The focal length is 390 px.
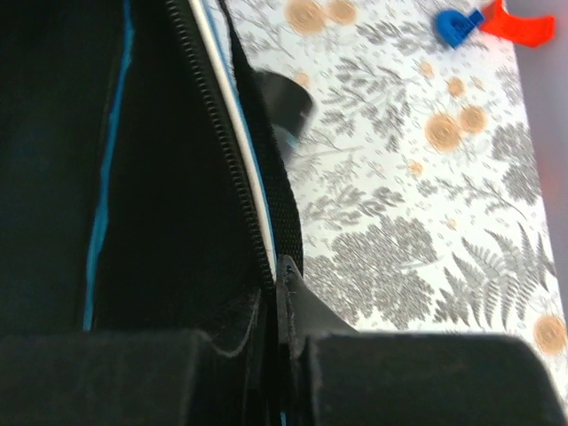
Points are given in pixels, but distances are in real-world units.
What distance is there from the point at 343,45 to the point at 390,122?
3.53 inches

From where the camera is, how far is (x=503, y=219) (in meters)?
0.40

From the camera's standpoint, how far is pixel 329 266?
351mm

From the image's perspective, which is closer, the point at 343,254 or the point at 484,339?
the point at 484,339

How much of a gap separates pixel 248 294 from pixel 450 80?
39.4 cm

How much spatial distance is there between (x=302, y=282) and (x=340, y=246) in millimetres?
247

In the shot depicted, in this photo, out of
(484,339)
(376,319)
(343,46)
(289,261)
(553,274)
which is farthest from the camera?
(553,274)

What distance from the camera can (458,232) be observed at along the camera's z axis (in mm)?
388

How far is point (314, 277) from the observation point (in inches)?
13.61

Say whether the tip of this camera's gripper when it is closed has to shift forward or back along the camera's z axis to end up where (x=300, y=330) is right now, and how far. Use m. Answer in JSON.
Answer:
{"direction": "back", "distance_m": 0.071}

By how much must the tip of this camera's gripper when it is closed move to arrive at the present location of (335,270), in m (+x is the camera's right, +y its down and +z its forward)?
(0.051, 0.032, 0.202)

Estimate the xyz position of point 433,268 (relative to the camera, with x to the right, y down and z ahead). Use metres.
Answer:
(0.146, 0.054, 0.376)

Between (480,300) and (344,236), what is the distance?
0.16 m

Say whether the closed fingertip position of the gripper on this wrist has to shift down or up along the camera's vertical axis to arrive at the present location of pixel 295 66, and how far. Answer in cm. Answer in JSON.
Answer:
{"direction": "up", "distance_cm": 16.0}

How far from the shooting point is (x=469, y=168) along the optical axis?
402mm

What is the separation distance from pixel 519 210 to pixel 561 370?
17.0 centimetres

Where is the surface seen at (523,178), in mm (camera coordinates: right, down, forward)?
(258, -37, 417)

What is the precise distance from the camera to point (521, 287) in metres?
0.40

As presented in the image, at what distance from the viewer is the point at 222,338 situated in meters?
0.07

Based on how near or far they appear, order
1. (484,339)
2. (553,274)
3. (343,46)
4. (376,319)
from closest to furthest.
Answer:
(484,339), (376,319), (343,46), (553,274)

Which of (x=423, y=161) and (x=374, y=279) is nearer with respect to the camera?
(x=374, y=279)

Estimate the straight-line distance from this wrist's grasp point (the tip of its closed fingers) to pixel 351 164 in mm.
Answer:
239

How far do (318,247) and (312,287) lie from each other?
0.119 ft

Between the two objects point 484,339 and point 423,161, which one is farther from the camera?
point 423,161

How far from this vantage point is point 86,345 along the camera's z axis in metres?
0.03

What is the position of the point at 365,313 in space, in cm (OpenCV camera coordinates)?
(7.4, 9.3, 35.3)

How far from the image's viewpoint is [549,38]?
425 mm
